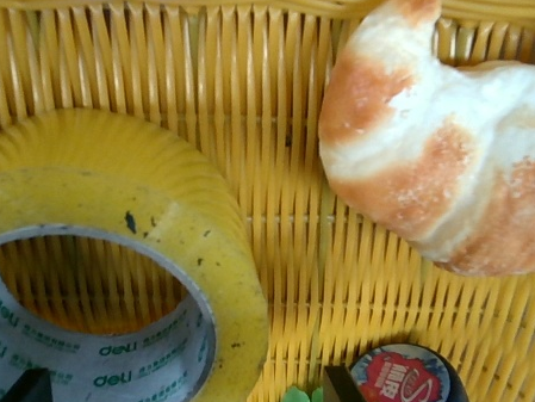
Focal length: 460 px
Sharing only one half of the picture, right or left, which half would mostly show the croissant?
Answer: right
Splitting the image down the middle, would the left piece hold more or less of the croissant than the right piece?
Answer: less
